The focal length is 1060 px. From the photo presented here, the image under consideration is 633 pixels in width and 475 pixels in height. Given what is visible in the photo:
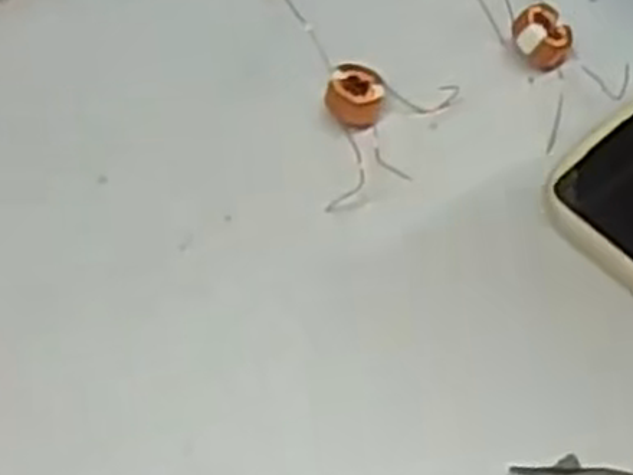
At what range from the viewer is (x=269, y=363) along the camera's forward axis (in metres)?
0.400

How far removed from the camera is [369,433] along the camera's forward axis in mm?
378

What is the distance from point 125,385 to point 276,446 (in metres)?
0.062

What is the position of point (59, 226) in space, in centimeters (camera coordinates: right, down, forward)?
(-9.9, -0.5, 44.3)

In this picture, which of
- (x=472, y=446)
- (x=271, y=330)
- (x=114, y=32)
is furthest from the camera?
(x=114, y=32)

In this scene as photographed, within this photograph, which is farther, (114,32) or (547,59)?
(114,32)

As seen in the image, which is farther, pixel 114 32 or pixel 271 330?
pixel 114 32

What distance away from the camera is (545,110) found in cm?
43.2

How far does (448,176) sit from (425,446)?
11.1cm

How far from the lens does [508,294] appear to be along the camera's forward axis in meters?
0.390

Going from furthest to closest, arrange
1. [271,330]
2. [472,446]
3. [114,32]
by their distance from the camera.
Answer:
1. [114,32]
2. [271,330]
3. [472,446]

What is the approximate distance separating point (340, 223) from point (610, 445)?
0.135 metres

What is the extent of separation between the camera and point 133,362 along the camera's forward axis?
16.12 inches

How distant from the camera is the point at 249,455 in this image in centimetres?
38.3

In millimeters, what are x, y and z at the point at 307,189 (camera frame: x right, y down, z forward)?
(-3, -19, 430)

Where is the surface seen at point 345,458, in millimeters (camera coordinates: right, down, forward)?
(11, 77, 376)

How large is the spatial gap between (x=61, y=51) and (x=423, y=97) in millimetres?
160

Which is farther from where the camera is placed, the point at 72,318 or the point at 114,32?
the point at 114,32

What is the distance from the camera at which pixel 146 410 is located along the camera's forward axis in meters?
0.397

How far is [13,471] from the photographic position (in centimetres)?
39.1

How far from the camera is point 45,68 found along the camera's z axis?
480 millimetres

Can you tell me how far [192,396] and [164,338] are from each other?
2.7cm

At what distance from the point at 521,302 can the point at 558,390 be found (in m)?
0.036
